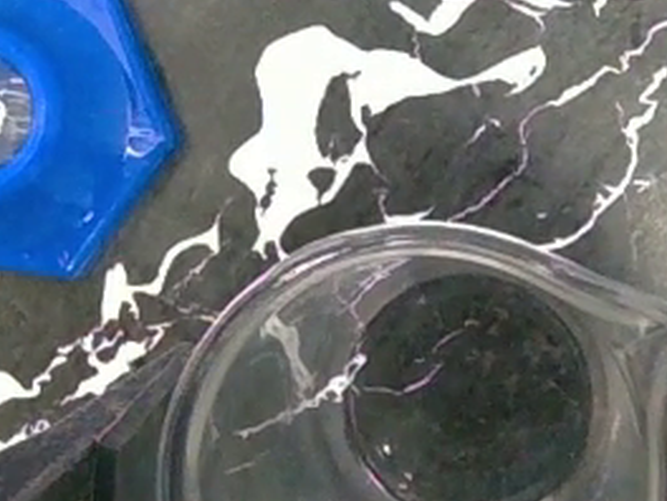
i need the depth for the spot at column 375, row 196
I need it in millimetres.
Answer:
It's roughly 188mm from the lens.
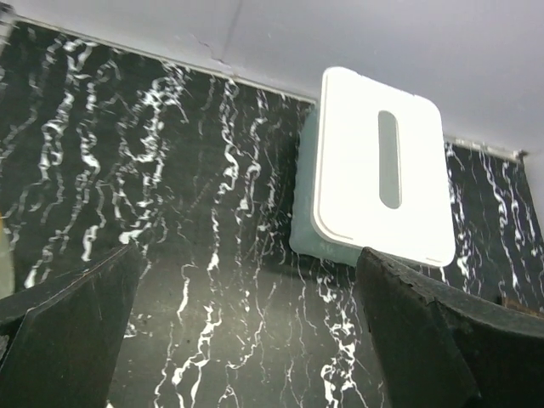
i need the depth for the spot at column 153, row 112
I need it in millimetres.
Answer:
It's roughly 609mm from the lens.
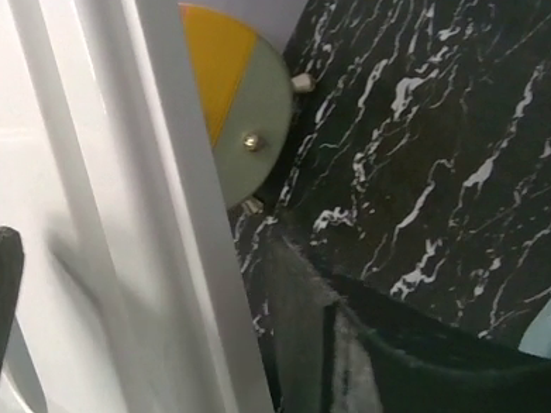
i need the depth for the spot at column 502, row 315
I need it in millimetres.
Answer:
It's roughly 438mm from the lens.
